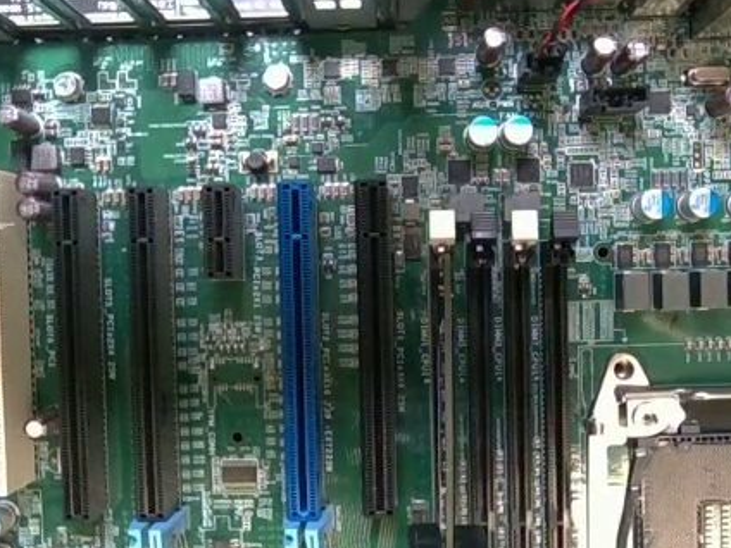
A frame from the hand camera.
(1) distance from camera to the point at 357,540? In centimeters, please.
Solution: 18.8 cm.
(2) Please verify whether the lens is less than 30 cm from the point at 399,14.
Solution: Yep.
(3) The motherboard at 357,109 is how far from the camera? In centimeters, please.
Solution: 18.9 cm.
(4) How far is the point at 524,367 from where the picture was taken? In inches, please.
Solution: 7.2 in.
